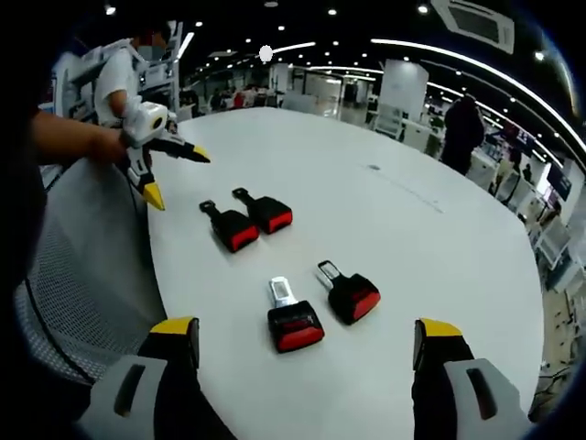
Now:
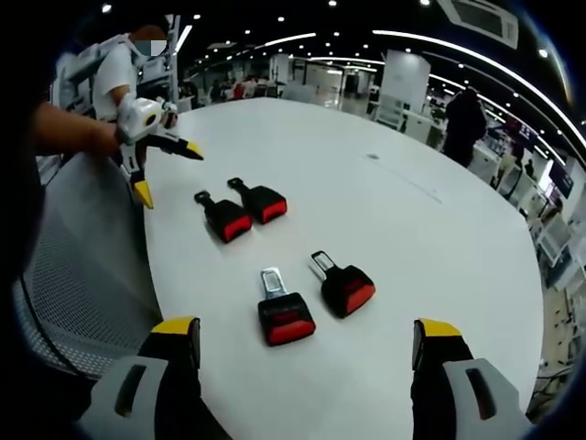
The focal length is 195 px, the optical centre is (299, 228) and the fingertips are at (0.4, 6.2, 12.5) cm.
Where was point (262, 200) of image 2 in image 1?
[268, 210]
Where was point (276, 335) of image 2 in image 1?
[285, 342]
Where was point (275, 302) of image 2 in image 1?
[284, 310]
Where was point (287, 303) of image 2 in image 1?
[297, 311]
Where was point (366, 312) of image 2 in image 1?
[372, 318]
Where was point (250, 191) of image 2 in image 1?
[255, 201]
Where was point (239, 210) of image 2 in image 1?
[245, 220]
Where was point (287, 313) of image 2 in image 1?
[296, 321]
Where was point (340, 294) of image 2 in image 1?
[346, 302]
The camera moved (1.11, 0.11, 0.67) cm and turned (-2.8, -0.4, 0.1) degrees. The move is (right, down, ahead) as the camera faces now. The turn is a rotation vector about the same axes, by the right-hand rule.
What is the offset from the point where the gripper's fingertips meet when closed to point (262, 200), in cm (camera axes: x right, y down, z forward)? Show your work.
Match in image 1: (268, 210)
Lens distortion: small
Corrected for the turn = (268, 210) rotated by (2.8, 0.4, -0.1) degrees = (269, 200)
Parallax in x = 269 - 262 = 7 px, too small to triangulate
Depth ≈ 29.8 cm
Right of the camera = (x - centre x) × depth / focal length = (262 - 299) × 29.8 / 195 = -5.7 cm
Down from the camera = (y - centre y) × depth / focal length = (200 - 228) × 29.8 / 195 = -4.3 cm
From the fingertips = (right, down, depth) - fingertips = (-5.7, -4.3, 29.8) - (0.4, 6.2, 12.5) = (-6.1, -10.5, 17.3) cm
Between the fingers? no
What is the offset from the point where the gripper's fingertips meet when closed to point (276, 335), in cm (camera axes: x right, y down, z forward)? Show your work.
Match in image 1: (285, 342)
Lens distortion: too large to triangulate
Depth ≈ 16.7 cm
Right of the camera ≈ -2.2 cm
Down from the camera ≈ 10.3 cm
From the fingertips = (right, down, depth) - fingertips = (-2.2, 10.3, 16.7) - (0.4, 6.2, 12.5) = (-2.6, 4.1, 4.2) cm
Between the fingers? no
